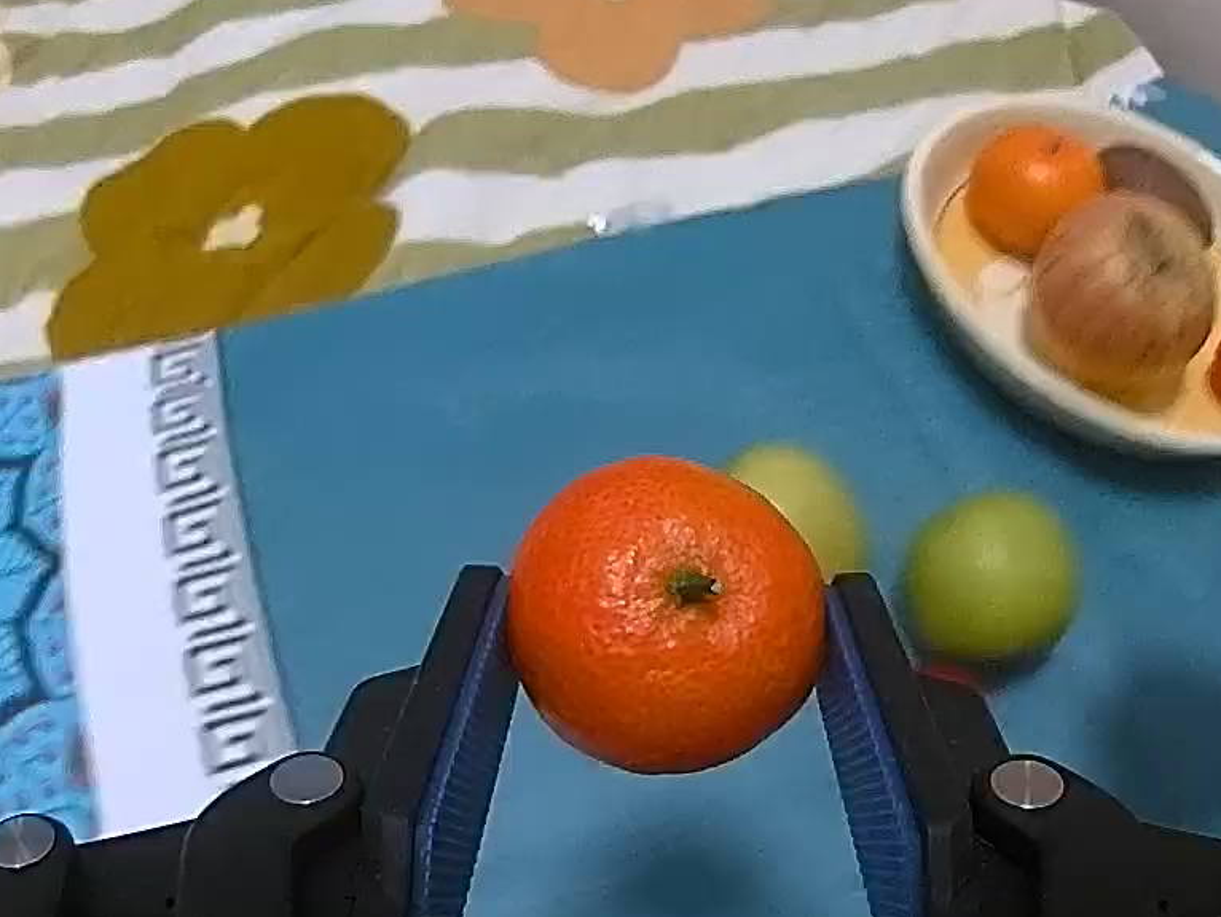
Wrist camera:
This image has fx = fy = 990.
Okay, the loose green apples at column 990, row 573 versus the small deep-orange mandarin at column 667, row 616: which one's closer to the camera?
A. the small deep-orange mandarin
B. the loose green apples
A. the small deep-orange mandarin
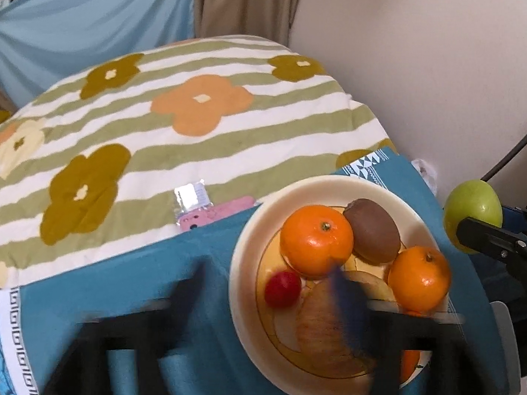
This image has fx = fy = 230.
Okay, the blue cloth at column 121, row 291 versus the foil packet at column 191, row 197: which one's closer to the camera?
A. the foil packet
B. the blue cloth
B. the blue cloth
